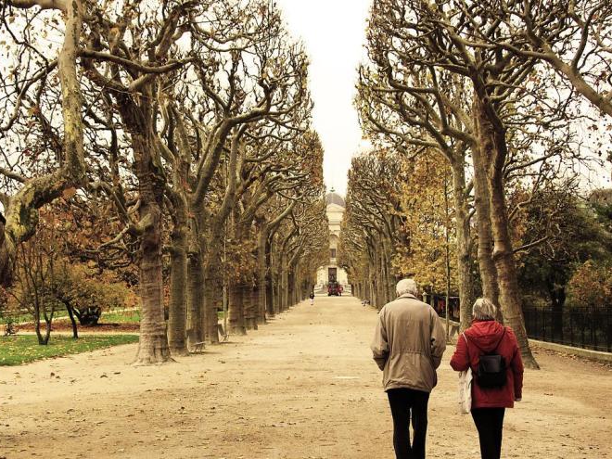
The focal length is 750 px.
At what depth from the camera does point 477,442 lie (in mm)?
8643

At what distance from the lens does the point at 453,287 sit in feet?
120

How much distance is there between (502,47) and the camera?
1283 centimetres

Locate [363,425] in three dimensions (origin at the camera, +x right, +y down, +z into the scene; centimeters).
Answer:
(74, 252, 973)

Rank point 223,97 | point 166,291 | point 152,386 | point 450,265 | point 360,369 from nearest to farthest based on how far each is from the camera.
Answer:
point 152,386 → point 360,369 → point 223,97 → point 450,265 → point 166,291

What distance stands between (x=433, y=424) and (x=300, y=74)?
1597 cm

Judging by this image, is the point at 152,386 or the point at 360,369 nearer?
the point at 152,386

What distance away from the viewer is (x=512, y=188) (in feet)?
101

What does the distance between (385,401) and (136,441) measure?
486cm

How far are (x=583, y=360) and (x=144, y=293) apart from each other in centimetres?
1224

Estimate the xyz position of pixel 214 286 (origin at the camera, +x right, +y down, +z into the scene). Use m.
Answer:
(-3.07, 1.93, 25.17)

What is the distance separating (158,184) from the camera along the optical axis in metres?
18.2

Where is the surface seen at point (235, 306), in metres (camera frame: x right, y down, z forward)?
(-2.97, 3.22, 31.42)

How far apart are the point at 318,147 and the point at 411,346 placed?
101 ft

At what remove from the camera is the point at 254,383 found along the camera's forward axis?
1462 cm

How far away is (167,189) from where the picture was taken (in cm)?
1909

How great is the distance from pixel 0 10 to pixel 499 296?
14978mm

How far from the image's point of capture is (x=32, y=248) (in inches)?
1005

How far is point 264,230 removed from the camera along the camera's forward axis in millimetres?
36765

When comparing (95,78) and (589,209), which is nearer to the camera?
(95,78)

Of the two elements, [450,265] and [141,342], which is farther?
[450,265]

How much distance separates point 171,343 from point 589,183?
11.7 meters

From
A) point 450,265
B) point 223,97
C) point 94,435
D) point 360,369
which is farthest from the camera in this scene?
point 450,265
